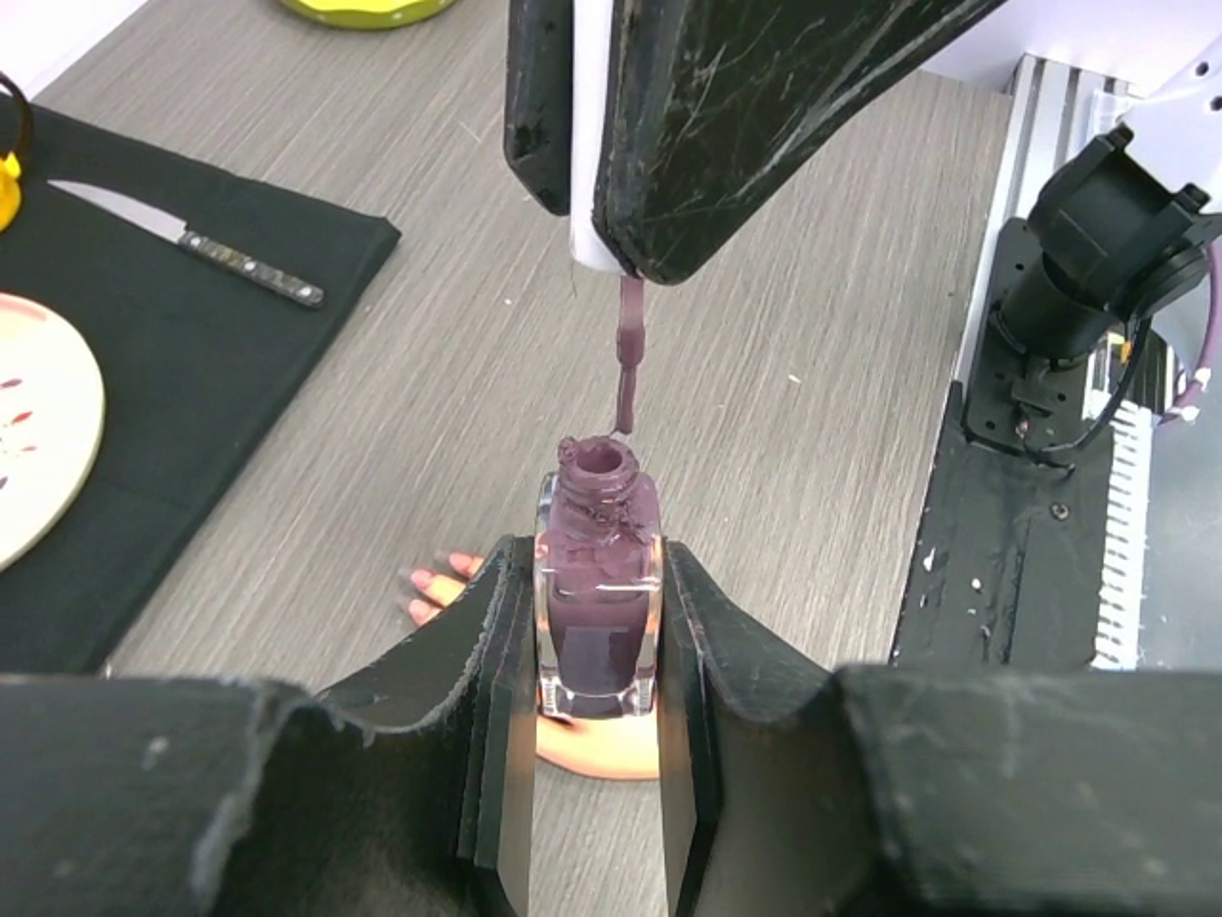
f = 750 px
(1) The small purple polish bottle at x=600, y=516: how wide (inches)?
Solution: about 0.8in
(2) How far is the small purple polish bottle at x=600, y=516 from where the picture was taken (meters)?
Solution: about 0.115m
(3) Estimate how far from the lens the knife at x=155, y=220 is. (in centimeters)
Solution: about 50.0cm
